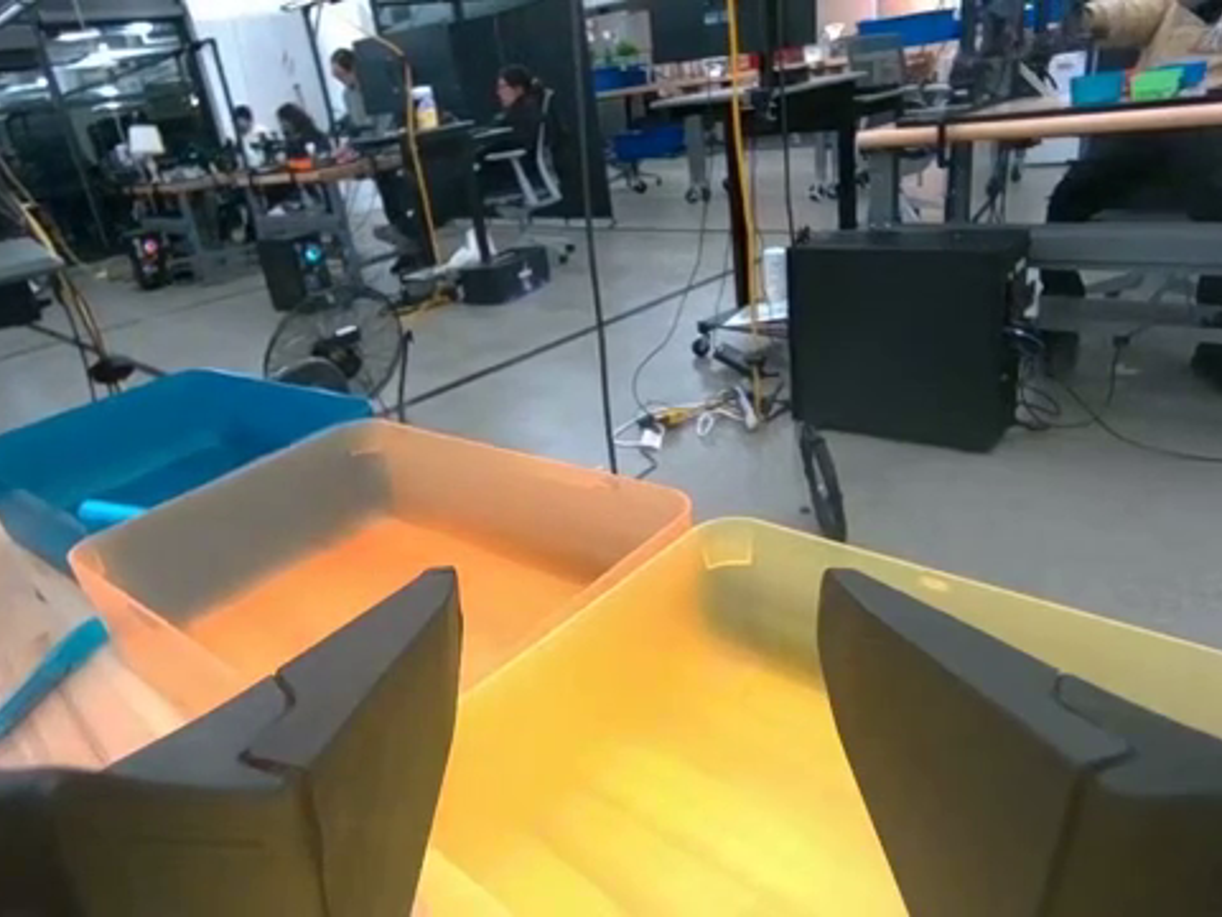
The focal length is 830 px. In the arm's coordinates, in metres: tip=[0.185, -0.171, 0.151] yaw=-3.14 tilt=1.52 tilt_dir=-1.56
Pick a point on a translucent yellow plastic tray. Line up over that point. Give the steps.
Translucent yellow plastic tray: pixel (653, 793)
Where the gripper would land: below the image
Gap right in the image ≈ -0.001 m
Gap up in the image ≈ 0.133 m
Image right, in the arm's axes = (cos(yaw), sin(yaw)) = (cos(-3.14), sin(-3.14)) = (-1.000, -0.002)
Image up, in the arm's axes = (-sin(yaw), cos(yaw)) = (0.002, -1.000)
Move = gap right * image right + gap up * image up = -0.001 * (-1.000, -0.002) + 0.133 * (0.002, -1.000) = (0.001, -0.133) m
Target = tip + move = (0.185, -0.171) + (0.001, -0.133) = (0.186, -0.304) m
Length of the move = sqrt(0.001^2 + (-0.133)^2) = 0.133 m
Already lined up (within 0.02 m)? 0.133 >= 0.02, so no
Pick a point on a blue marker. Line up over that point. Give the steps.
Blue marker: pixel (80, 645)
Where the gripper would land: below the image
Gap right in the image ≈ -0.294 m
Gap up in the image ≈ 0.266 m
Image right, in the arm's axes = (cos(yaw), sin(yaw)) = (cos(-3.14), sin(-3.14)) = (-1.000, -0.002)
Image up, in the arm's axes = (-sin(yaw), cos(yaw)) = (0.002, -1.000)
Move = gap right * image right + gap up * image up = -0.294 * (-1.000, -0.002) + 0.266 * (0.002, -1.000) = (0.295, -0.265) m
Target = tip + move = (0.185, -0.171) + (0.295, -0.265) = (0.480, -0.436) m
Length of the move = sqrt(0.295^2 + (-0.265)^2) = 0.397 m
Already lined up (within 0.02 m)? 0.397 >= 0.02, so no
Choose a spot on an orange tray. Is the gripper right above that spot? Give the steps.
Orange tray: pixel (255, 561)
Where the gripper would land: below the image
Gap right in the image ≈ -0.211 m
Gap up in the image ≈ 0.317 m
Image right, in the arm's axes = (cos(yaw), sin(yaw)) = (cos(-3.14), sin(-3.14)) = (-1.000, -0.002)
Image up, in the arm's axes = (-sin(yaw), cos(yaw)) = (0.002, -1.000)
Move = gap right * image right + gap up * image up = -0.211 * (-1.000, -0.002) + 0.317 * (0.002, -1.000) = (0.212, -0.317) m
Target = tip + move = (0.185, -0.171) + (0.212, -0.317) = (0.397, -0.488) m
Length of the move = sqrt(0.212^2 + (-0.317)^2) = 0.381 m
Lined up (within 0.02 m)? 0.381 >= 0.02, so no
